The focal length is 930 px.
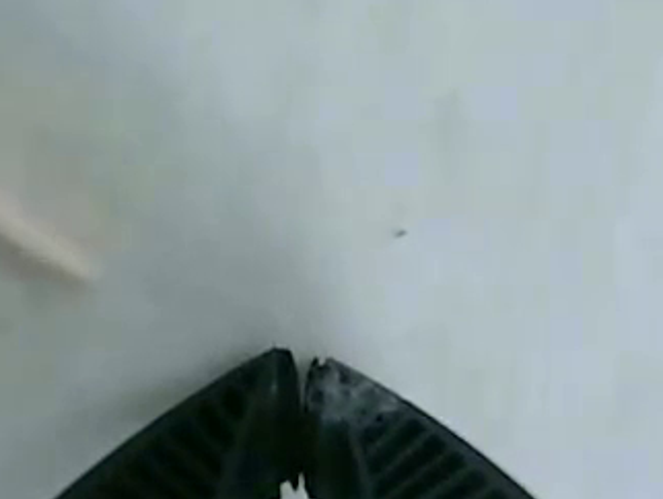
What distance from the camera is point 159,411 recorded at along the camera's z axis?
0.143 m

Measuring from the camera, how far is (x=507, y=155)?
5.77 inches

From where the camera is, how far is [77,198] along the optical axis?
0.135 metres

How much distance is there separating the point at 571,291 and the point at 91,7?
0.284ft

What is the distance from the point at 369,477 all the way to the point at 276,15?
67 mm

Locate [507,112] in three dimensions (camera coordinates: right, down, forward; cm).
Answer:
(2.8, -2.1, 14.5)

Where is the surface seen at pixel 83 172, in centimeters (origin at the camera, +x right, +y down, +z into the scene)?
(-3.5, -1.1, 13.4)

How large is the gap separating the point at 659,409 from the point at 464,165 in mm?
59

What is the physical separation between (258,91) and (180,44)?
0.50 inches

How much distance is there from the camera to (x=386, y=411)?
118 mm

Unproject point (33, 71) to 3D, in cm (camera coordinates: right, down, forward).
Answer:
(-4.1, -2.4, 13.0)

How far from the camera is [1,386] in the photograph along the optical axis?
139mm

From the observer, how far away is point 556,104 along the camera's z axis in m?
0.146

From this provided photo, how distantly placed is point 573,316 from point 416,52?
0.052 metres

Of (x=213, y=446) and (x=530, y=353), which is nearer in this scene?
(x=213, y=446)

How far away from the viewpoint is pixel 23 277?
0.136 m

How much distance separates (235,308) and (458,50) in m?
0.052

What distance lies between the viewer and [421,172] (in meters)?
0.144

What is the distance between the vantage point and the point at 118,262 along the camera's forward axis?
0.453 ft
